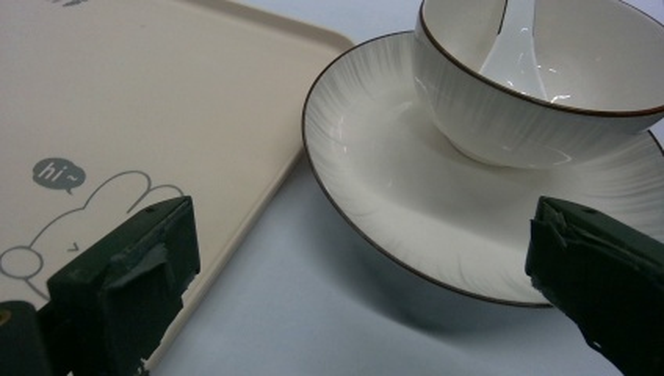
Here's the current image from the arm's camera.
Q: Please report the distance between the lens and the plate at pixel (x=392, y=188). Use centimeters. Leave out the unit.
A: 17.9
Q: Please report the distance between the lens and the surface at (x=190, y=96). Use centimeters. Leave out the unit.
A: 22.3
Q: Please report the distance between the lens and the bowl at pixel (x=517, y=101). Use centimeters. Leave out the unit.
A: 12.3
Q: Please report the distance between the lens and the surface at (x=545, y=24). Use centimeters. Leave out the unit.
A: 18.6
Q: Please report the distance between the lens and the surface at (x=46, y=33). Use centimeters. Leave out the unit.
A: 25.8
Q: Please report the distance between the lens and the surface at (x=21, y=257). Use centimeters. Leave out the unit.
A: 15.7
